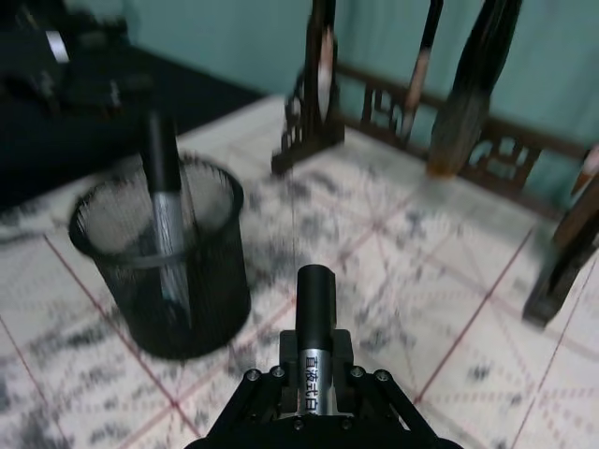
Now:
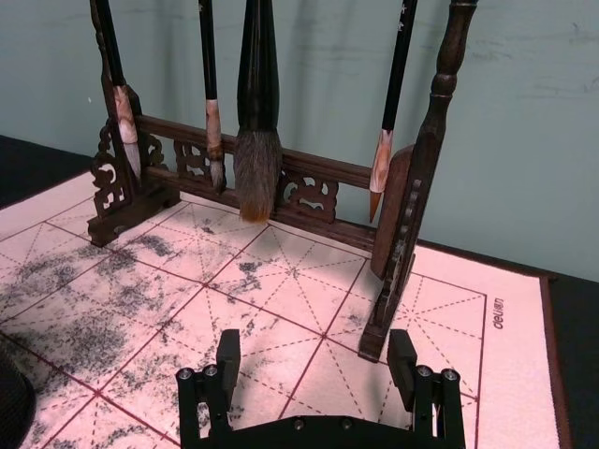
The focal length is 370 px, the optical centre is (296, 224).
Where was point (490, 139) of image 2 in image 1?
out of view
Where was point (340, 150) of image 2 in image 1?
[525, 110]
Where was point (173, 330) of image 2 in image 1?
[351, 262]
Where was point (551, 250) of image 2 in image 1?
out of view
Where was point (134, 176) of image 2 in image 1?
[319, 117]
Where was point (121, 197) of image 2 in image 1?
[300, 134]
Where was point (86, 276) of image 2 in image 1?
[271, 202]
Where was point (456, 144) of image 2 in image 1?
out of view
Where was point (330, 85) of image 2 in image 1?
[536, 38]
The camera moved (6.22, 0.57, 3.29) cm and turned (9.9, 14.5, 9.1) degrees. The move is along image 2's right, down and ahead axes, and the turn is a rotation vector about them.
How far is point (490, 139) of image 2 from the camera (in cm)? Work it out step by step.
Same point in image 1: out of view, so can't triangulate
Estimated depth ≈ 30.3 cm
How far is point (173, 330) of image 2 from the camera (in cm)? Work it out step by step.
Same point in image 1: (351, 262)
Lens distortion: small
Corrected for the turn = (351, 262) rotated by (-9.9, -14.5, -9.1) degrees = (268, 326)
Parallax in x = 268 - 173 = 95 px
Pixels from centre = 268 - 296 = -28 px
Depth = (focal length × move right - pixels from centre × move ahead) / parallax = (370 × 6.22 - (-28) × 3.29) / 95 = (2301.4 - (-92.12)) / 95 = 2393.52 / 95 = 25.2 cm
